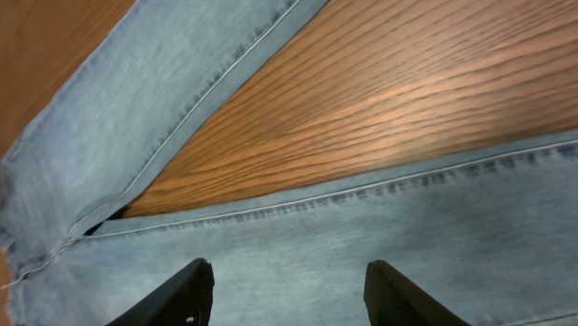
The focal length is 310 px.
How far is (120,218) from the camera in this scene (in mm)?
439

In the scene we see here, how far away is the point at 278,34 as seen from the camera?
0.29 metres

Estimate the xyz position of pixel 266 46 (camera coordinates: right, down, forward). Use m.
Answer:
(-0.022, -0.114, 0.299)

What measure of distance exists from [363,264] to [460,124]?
0.15 metres

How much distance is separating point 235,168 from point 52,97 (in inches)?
14.48

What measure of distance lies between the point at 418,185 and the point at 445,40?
4.52 inches

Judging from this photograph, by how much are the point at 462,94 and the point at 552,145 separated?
6.8 centimetres

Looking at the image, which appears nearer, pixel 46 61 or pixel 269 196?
pixel 269 196

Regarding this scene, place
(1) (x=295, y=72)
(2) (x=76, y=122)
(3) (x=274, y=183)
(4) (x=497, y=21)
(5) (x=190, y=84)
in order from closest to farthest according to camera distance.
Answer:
(4) (x=497, y=21), (1) (x=295, y=72), (3) (x=274, y=183), (5) (x=190, y=84), (2) (x=76, y=122)

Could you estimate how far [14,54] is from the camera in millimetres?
513

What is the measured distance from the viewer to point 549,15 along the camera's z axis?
203 mm

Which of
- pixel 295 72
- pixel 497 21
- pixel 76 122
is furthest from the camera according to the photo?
pixel 76 122

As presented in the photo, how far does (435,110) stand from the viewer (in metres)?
0.24

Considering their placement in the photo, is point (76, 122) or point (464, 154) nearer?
point (464, 154)

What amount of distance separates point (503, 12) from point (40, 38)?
60.6 centimetres

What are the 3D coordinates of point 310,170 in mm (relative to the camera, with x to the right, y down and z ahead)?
(20, 7, 295)

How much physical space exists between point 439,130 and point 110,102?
41.0 centimetres

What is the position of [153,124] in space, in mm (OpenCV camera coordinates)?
(-172, -49, 384)

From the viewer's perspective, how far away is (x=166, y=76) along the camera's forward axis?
1.194 ft

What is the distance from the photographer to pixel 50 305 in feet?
1.86

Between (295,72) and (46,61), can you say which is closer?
(295,72)

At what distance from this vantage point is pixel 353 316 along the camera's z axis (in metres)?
0.29

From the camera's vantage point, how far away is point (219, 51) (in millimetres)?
325
